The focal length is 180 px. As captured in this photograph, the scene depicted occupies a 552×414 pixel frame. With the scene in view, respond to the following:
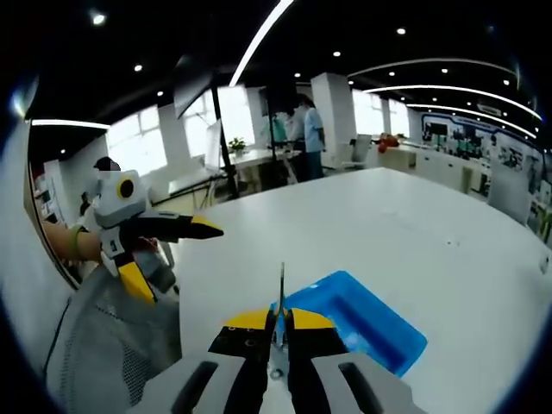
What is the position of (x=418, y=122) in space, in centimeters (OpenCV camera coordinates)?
(535.1, -375.8, 459.4)

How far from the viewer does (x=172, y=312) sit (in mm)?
255

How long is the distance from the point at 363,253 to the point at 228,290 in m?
0.277

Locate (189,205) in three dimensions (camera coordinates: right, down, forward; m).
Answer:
(-1.678, -0.282, 3.145)

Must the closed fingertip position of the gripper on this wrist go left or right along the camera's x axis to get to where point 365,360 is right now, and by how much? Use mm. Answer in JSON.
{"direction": "right", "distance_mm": 28}

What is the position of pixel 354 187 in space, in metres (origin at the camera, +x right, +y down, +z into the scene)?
(0.317, -0.138, 0.706)

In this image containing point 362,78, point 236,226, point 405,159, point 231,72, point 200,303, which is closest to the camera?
point 200,303

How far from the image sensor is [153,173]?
3.326m

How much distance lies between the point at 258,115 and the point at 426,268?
444.8 centimetres

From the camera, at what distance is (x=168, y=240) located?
0.228 m

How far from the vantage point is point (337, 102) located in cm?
300.9

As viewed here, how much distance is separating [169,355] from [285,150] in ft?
7.641

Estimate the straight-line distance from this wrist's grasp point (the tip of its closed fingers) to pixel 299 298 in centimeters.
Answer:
10.9

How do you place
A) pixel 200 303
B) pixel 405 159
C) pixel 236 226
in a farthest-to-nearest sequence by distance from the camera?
1. pixel 405 159
2. pixel 236 226
3. pixel 200 303

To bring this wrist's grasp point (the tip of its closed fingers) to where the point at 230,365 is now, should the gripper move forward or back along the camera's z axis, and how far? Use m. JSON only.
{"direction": "back", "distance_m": 0.079}

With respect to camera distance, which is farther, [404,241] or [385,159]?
[385,159]

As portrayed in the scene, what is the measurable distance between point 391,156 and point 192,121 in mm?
3983

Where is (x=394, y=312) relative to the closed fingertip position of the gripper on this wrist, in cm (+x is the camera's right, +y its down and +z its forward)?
(13.2, 4.6, 3.5)

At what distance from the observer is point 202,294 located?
30.0cm

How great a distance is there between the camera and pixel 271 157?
2.047 m

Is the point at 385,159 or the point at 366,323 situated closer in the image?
the point at 366,323

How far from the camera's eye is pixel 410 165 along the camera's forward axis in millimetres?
2179

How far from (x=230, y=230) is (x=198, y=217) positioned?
276 millimetres

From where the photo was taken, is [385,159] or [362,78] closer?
[385,159]

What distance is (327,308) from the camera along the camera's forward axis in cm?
24.3

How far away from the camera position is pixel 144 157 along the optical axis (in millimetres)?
3106

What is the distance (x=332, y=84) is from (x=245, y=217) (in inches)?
147.50
